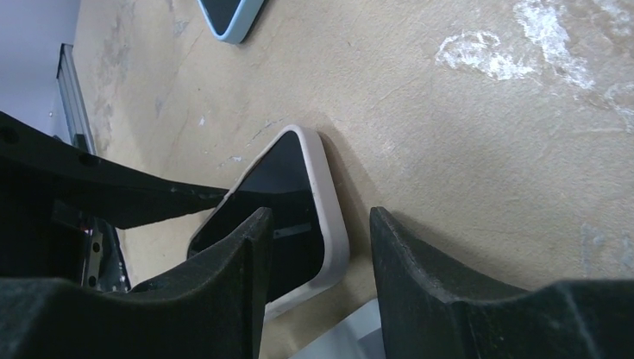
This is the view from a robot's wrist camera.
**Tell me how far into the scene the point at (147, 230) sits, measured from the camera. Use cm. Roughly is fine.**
~35 cm

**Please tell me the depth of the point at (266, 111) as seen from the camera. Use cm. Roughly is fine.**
~21 cm

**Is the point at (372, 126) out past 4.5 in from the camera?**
yes

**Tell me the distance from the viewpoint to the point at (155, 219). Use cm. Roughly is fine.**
~23 cm

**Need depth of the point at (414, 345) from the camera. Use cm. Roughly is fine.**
~8 cm

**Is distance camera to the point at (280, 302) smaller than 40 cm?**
yes

